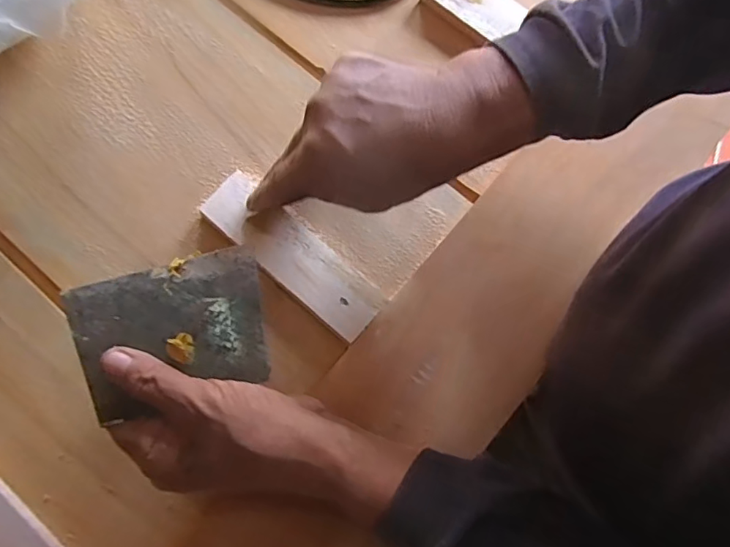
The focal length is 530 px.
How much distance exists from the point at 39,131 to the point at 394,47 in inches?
11.61

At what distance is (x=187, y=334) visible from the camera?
12.76 inches

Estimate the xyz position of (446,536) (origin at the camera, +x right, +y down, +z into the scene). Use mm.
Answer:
(43, 142, 291)

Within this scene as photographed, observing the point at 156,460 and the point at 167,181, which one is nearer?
the point at 156,460

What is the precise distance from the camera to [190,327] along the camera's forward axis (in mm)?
327

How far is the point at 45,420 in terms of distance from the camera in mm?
360

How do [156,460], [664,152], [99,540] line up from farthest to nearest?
[664,152]
[99,540]
[156,460]

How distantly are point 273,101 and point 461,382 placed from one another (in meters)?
0.263

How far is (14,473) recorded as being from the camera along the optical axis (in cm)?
34.5

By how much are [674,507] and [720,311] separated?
107mm

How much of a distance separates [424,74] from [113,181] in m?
0.252

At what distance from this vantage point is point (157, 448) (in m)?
0.293

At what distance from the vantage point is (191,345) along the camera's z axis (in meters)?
0.323

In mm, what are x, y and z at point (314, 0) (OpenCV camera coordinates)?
(-43, -233, 453)

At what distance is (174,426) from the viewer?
0.303 m

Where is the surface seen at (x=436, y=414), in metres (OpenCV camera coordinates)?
(0.048, 0.097, 0.371)

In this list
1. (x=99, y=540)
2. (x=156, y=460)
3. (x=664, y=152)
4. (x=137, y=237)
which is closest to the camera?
(x=156, y=460)

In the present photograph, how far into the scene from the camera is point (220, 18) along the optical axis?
0.442m

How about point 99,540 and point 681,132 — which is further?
point 681,132

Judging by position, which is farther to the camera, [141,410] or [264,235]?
[264,235]

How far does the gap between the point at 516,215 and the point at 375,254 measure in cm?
10.8

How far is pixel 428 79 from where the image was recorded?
30.3 cm

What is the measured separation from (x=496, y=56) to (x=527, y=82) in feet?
0.079
